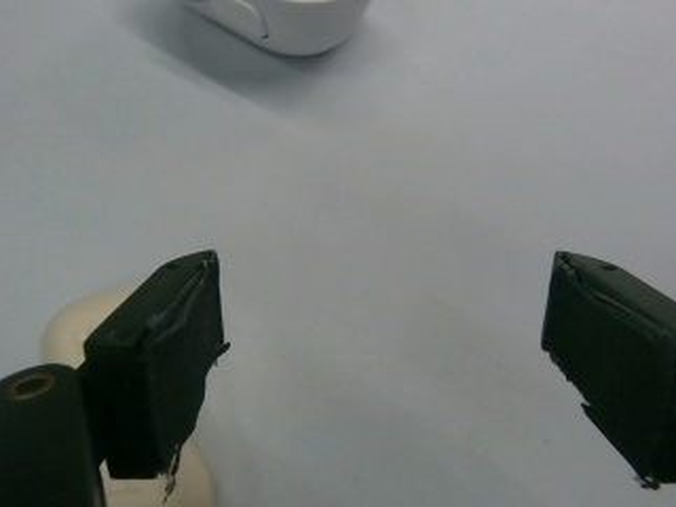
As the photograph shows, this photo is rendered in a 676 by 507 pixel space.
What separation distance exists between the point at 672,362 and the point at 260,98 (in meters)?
0.225

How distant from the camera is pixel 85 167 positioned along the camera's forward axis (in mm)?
225

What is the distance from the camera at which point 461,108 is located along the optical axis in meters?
0.245

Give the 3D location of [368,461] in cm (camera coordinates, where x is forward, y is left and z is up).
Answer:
(17.1, -1.1, -7.8)

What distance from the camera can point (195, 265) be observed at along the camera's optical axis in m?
0.089

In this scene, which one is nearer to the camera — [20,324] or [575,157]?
[20,324]

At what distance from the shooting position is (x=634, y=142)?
0.239 metres

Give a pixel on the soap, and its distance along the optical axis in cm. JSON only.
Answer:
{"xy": [77, 317], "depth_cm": 18.9}

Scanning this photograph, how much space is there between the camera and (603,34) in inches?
10.84

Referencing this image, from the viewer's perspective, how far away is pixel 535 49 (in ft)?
0.878

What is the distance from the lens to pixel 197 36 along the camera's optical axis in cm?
26.5

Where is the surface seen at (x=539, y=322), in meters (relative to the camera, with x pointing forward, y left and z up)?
(0.196, -0.087, -0.030)

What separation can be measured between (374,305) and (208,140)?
0.119 metres

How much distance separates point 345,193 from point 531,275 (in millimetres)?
93

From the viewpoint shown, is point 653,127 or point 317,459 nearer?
point 317,459

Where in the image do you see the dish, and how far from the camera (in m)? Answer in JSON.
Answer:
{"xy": [288, 22], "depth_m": 0.219}

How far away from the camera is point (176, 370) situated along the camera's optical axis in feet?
0.244

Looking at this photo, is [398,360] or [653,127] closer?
[398,360]

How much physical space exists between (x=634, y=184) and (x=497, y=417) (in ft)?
0.458
